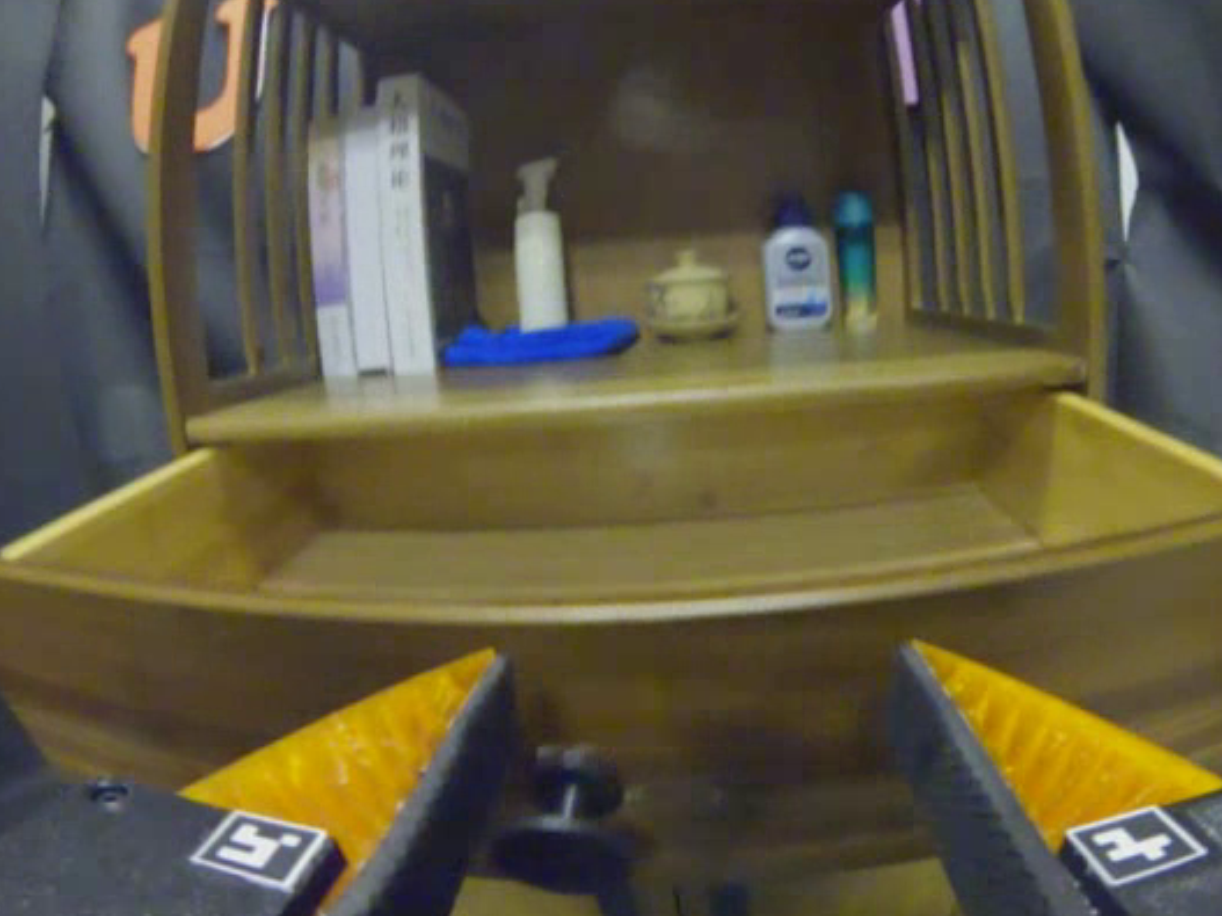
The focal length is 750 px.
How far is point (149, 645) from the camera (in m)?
0.14
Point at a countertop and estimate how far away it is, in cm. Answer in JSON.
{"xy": [645, 386], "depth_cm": 41.5}
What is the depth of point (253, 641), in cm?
13.9
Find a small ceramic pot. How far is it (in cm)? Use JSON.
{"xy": [689, 295], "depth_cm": 64.2}
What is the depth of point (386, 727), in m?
0.10
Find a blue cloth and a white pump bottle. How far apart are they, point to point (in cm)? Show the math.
Blue cloth: at (541, 342), depth: about 57.4 cm
White pump bottle: at (541, 246), depth: about 65.5 cm
Gap in the image plane: about 10.5 cm
Depth gap = 65.5 - 57.4 = 8.1 cm
Total distance = sqrt(gap in the image plane^2 + depth gap^2) = sqrt(10.5^2 + 8.1^2) = 13.3 cm
